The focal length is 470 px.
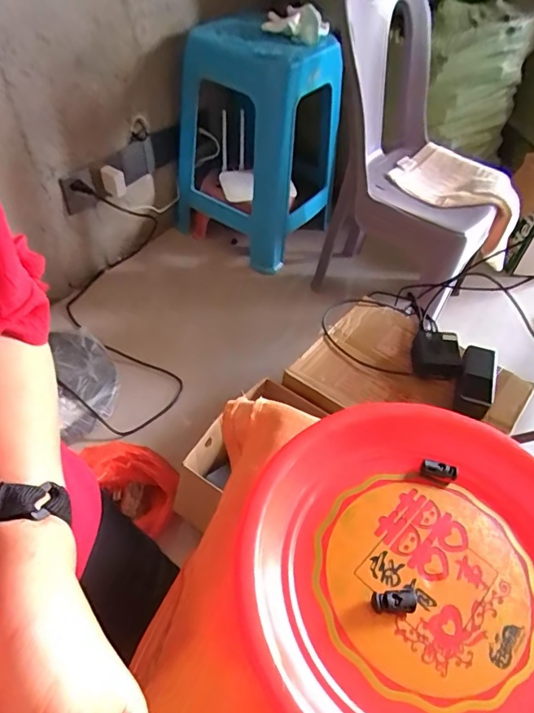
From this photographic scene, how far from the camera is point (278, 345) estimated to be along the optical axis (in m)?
1.361

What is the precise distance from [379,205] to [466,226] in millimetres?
245

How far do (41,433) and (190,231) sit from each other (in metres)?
1.175

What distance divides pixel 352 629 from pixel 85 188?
1.079 metres

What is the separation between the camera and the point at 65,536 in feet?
0.794

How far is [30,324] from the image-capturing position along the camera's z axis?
12.78 inches

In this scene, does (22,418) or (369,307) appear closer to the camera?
(22,418)

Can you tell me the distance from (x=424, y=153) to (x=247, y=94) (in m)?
0.434

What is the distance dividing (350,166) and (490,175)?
32.6cm

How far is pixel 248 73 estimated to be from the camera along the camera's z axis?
1.080m

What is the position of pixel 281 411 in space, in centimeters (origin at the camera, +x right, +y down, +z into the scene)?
(1.3, 5.0, 41.0)

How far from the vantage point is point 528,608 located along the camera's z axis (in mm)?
299

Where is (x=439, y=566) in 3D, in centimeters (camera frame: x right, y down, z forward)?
(11.9, 14.6, 30.9)

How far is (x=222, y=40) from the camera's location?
1134mm

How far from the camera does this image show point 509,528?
336 millimetres

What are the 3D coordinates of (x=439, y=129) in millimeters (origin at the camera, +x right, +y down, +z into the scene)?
(501, -644, 1439)

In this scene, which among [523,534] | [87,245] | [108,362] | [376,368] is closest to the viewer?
[523,534]

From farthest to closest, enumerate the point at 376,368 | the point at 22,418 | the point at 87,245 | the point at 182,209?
the point at 182,209 → the point at 87,245 → the point at 376,368 → the point at 22,418

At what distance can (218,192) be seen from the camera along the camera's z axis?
134.4cm

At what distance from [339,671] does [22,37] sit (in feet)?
3.527

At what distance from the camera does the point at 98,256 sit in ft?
4.159

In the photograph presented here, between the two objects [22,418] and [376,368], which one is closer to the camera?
[22,418]

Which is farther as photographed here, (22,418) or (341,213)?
(341,213)
